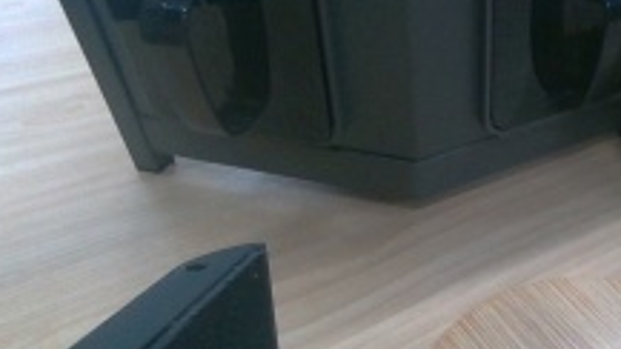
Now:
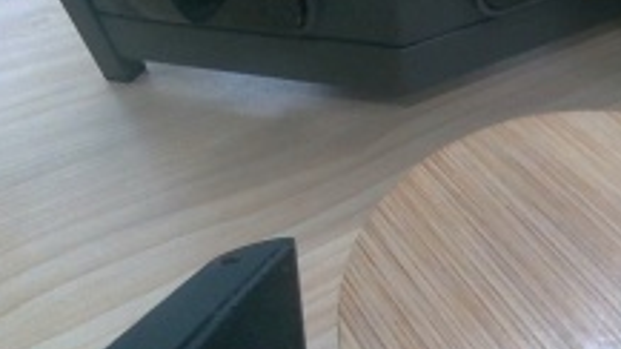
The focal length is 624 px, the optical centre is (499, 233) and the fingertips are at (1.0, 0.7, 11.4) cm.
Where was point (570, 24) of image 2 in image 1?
[567, 138]
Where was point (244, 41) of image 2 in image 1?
[274, 148]
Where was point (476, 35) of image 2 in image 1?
[483, 150]
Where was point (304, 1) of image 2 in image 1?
[333, 118]
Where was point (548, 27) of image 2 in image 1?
[546, 141]
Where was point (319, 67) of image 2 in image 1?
[340, 173]
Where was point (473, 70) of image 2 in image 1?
[478, 179]
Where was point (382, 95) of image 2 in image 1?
[395, 199]
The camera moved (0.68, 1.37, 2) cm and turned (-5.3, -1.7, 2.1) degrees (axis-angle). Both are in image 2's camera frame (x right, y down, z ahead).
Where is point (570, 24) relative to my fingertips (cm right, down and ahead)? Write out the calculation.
Match in image 1: (567, 138)
Lens distortion: small
Corrected for the turn = (567, 138) rotated by (5.3, 1.7, -2.1) degrees = (583, 75)
Shift in y = 75 - 24 = 51 px
Pixels from centre = 75 - 233 = -158 px
Depth = (focal length * move down - pixels from centre * move ahead) / shift = (624 * 1.37 - (-158) * 2) / 51 = (854.88 - (-316)) / 51 = 1170.88 / 51 = 23.0 cm
Right of the camera = (x - centre x) * depth / focal length = (570 - 499) * 23.0 / 624 = 2.6 cm
Down from the camera = (y - centre y) * depth / focal length = (24 - 233) * 23.0 / 624 = -7.7 cm
From the fingertips = (right, down, depth) - fingertips = (2.6, -7.7, 23.0) - (1.0, 0.7, 11.4) = (1.6, -8.4, 11.6) cm
Would the fingertips close on that exact spot? no
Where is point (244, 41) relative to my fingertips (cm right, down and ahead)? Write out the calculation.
Match in image 1: (274, 148)
Lens distortion: small
Corrected for the turn = (274, 148) rotated by (5.3, 1.7, -2.1) degrees = (287, 98)
Shift in y = 98 - 41 = 57 px
Pixels from centre = 98 - 233 = -135 px
Depth = (focal length * move down - pixels from centre * move ahead) / shift = (624 * 1.37 - (-135) * 2) / 57 = (854.88 - (-270)) / 57 = 1124.88 / 57 = 19.7 cm
Right of the camera = (x - centre x) * depth / focal length = (244 - 499) * 19.7 / 624 = -8.1 cm
Down from the camera = (y - centre y) * depth / focal length = (41 - 233) * 19.7 / 624 = -6.1 cm
From the fingertips = (right, down, depth) - fingertips = (-8.1, -6.1, 19.7) - (1.0, 0.7, 11.4) = (-9.1, -6.8, 8.3) cm
Would the fingertips close on that exact spot? no
